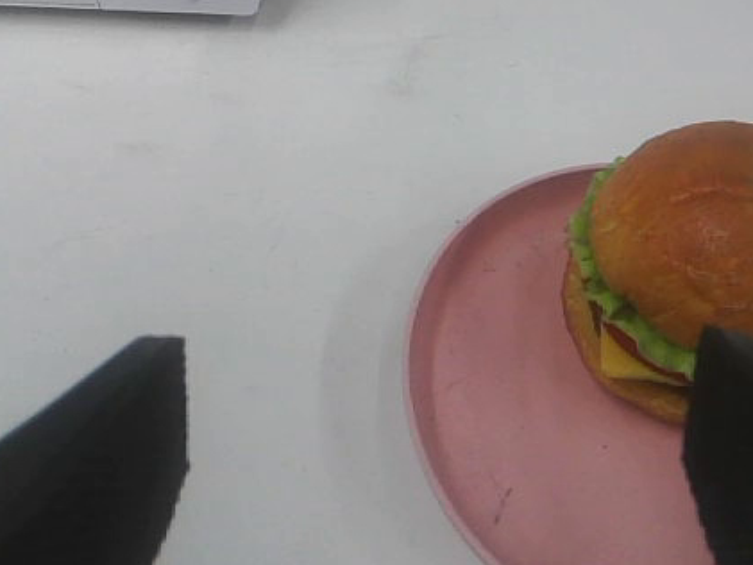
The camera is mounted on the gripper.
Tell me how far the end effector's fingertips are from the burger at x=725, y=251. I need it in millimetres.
215 millimetres
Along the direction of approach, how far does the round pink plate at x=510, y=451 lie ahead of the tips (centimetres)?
19.6 centimetres
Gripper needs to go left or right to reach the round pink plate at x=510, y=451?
Right
